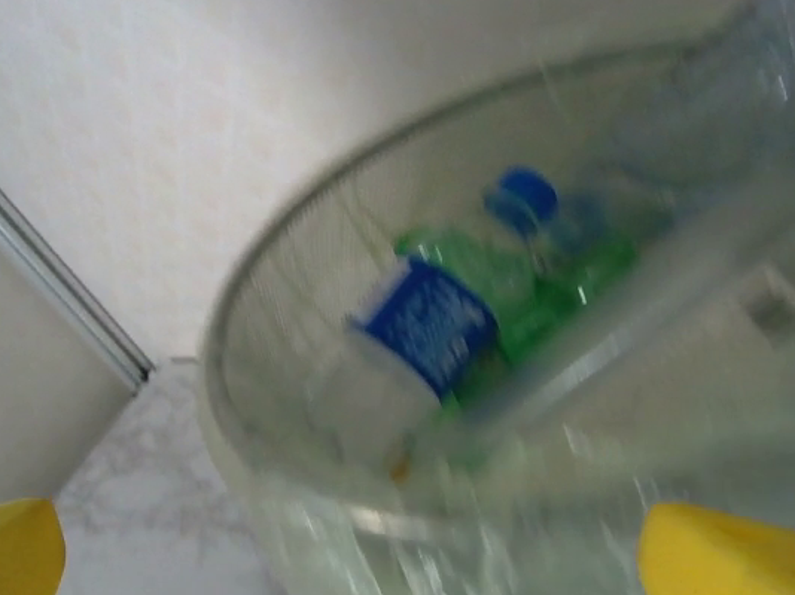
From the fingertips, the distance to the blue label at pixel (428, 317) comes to 15 cm.
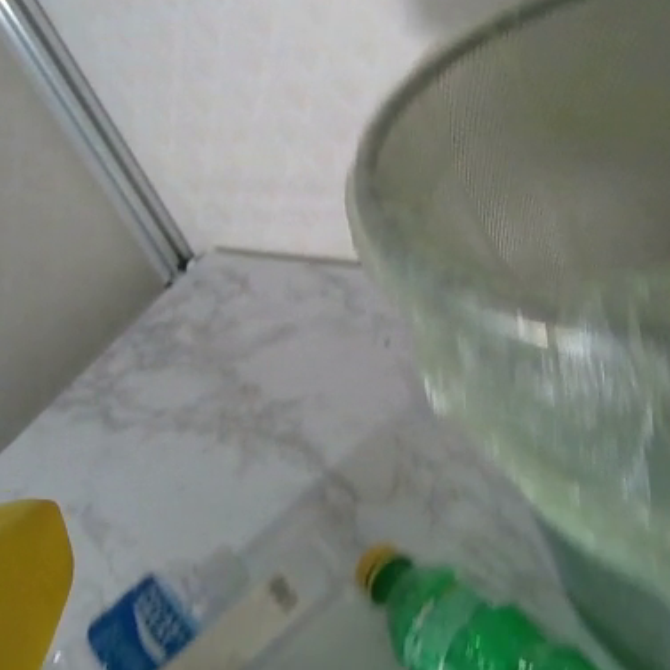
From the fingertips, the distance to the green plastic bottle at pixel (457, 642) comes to 28 cm.
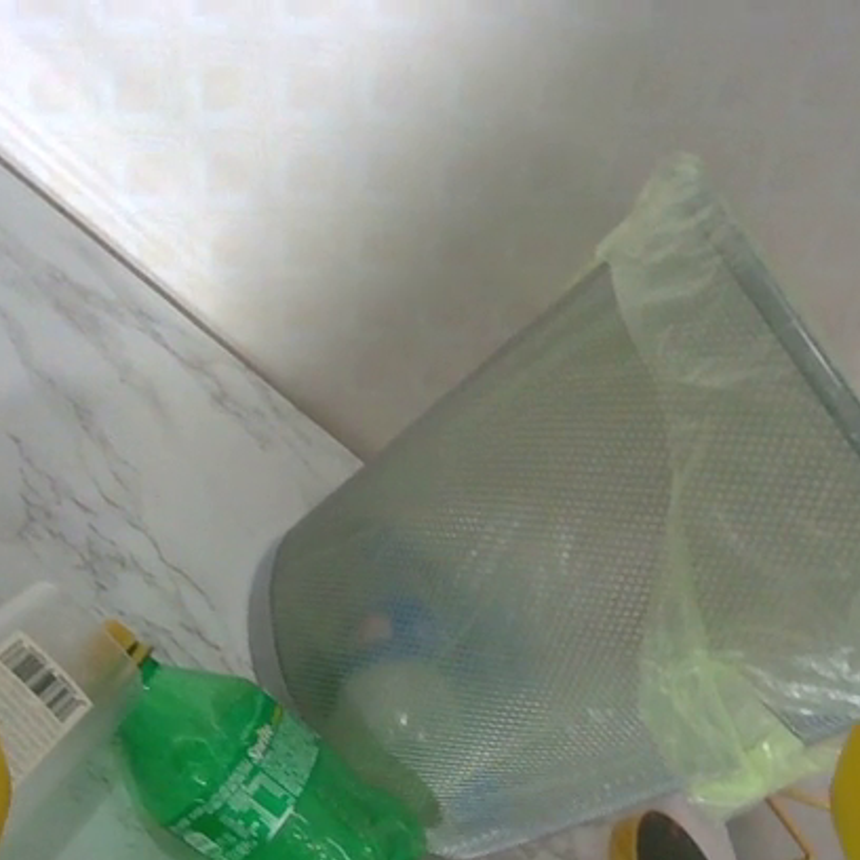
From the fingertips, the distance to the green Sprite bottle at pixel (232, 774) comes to 22 cm.
